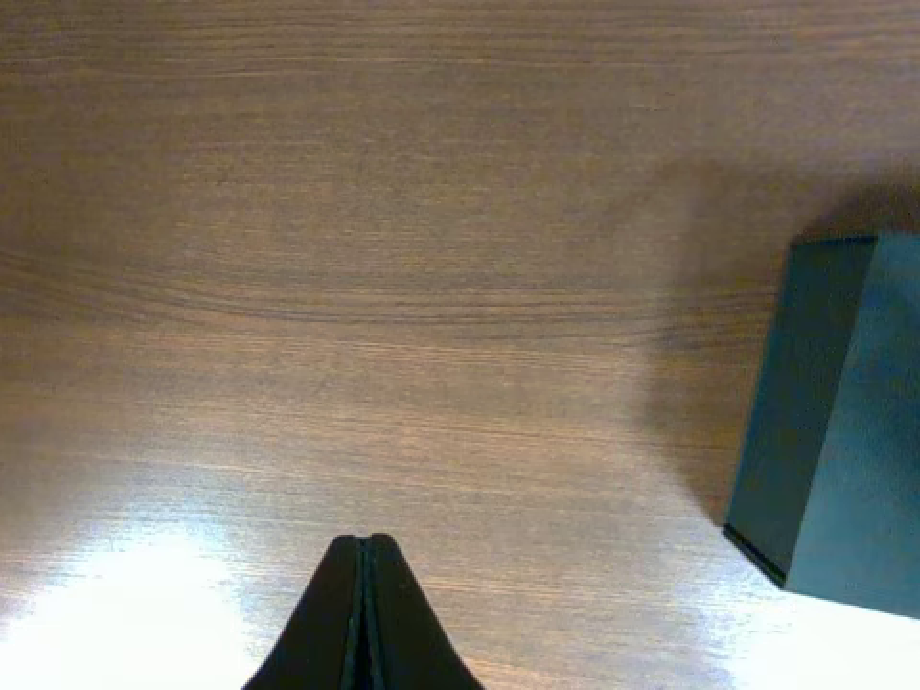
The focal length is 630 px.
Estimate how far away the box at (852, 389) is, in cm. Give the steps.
Physical span ≈ 17.9 cm
Edges: (852, 238), (852, 602)
Apparent span = 602 − 238 = 364 px
Depth = focal length × physical span ÷ apparent span = 630 × 17.9 ÷ 364 = 31.0 cm
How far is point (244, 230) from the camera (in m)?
0.423
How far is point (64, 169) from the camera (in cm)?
44.1
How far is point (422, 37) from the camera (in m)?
0.392
